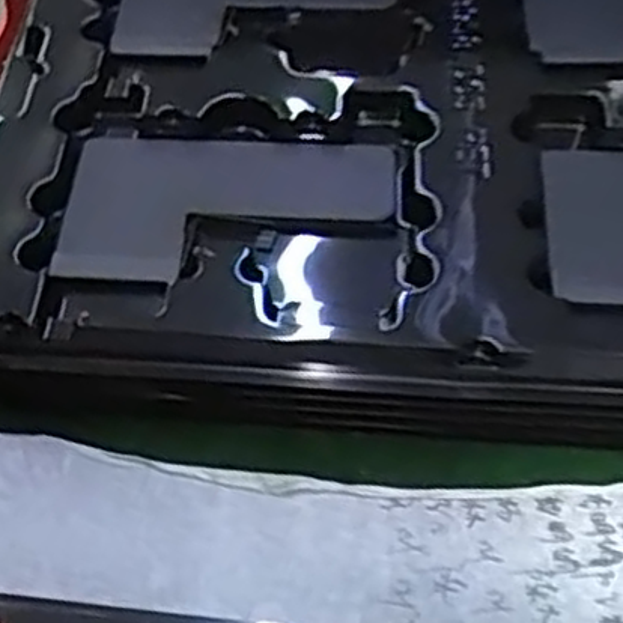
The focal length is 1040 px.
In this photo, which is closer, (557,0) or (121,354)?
(121,354)

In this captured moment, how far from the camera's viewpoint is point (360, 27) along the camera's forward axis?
0.368 meters

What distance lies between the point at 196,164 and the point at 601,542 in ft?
0.520

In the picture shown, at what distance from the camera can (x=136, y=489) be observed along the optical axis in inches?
10.79

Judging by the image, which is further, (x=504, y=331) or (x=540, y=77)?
(x=540, y=77)

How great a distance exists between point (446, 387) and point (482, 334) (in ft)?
0.055

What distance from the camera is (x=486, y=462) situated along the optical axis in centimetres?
27.9

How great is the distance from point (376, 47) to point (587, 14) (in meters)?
0.068

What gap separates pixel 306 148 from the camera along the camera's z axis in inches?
12.67

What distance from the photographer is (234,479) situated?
0.908ft

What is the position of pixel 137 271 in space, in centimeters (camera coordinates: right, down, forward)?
(-4.9, -1.1, 28.7)

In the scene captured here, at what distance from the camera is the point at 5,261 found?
280 mm

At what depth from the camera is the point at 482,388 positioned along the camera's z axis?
274 millimetres

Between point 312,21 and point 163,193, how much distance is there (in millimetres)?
98

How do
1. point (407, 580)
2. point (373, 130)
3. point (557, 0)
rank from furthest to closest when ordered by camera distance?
1. point (557, 0)
2. point (373, 130)
3. point (407, 580)

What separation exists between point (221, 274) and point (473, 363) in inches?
2.74

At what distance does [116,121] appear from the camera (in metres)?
0.331

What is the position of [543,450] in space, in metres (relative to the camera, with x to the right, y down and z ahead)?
(0.061, 0.037, 0.281)

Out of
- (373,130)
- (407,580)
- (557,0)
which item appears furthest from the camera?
(557,0)

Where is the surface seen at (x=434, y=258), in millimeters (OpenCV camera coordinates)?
(32, -14, 284)

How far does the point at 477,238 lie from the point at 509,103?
6.0cm

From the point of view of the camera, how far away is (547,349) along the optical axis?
0.272m
